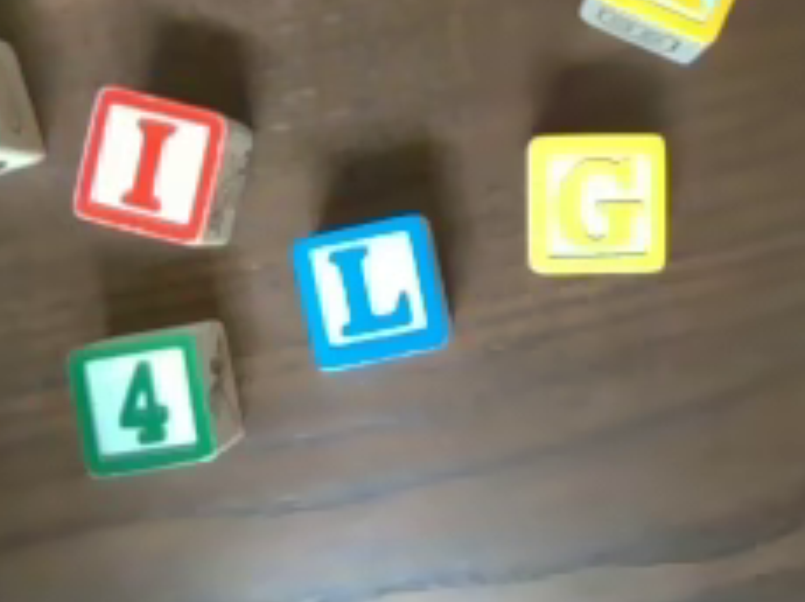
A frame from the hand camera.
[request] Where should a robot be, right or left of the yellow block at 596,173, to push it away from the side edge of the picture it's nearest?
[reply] right
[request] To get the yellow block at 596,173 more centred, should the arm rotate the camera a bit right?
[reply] yes
